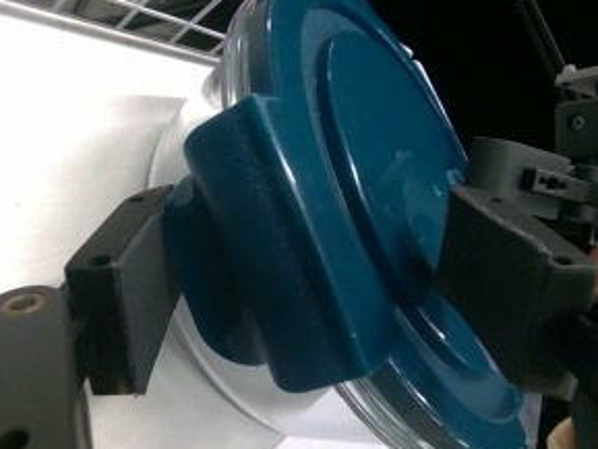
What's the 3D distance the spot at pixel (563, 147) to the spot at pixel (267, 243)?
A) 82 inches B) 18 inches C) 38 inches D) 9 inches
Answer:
D)
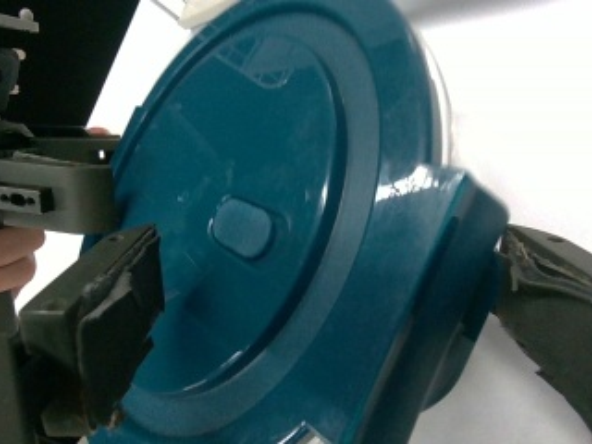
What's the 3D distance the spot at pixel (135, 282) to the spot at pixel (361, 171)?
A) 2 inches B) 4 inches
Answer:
A)
